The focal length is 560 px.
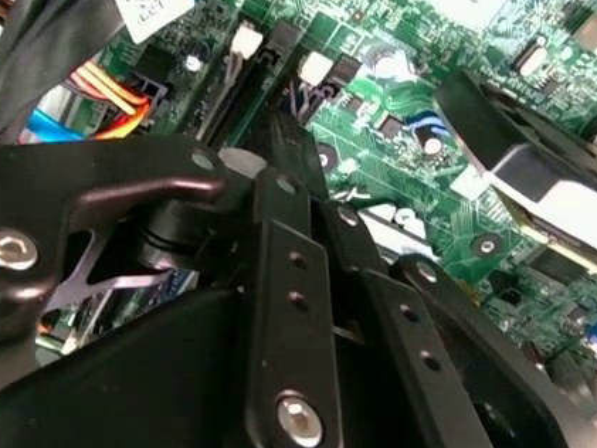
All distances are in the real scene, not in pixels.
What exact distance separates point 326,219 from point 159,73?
6.8 centimetres

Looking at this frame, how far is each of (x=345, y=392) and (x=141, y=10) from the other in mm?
69

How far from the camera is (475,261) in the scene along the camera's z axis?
0.741ft

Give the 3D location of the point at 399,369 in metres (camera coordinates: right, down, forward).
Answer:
(0.015, 0.021, 0.086)

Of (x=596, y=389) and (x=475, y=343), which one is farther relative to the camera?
(x=596, y=389)

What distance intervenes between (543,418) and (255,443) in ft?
0.195

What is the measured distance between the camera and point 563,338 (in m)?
0.253

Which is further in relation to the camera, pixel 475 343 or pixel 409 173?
pixel 409 173

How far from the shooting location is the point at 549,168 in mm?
121

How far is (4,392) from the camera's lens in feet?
0.197

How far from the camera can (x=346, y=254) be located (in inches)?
4.66

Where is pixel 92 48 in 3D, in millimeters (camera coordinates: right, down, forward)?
(-37, -31, 96)

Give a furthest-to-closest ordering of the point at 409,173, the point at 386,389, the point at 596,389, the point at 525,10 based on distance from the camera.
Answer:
the point at 596,389 > the point at 409,173 > the point at 525,10 > the point at 386,389

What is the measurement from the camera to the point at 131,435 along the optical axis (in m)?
0.062

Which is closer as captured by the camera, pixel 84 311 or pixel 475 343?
pixel 475 343

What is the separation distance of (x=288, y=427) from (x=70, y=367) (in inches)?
1.04

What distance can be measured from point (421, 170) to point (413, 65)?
39mm

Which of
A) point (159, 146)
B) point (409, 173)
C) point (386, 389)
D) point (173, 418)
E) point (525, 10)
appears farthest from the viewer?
point (409, 173)

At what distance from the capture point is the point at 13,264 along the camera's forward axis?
6.9 cm

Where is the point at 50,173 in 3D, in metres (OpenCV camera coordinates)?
(-0.041, -0.008, 0.088)

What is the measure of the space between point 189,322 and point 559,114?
0.511ft

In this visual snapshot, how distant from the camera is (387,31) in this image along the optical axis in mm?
169

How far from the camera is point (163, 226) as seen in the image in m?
0.112
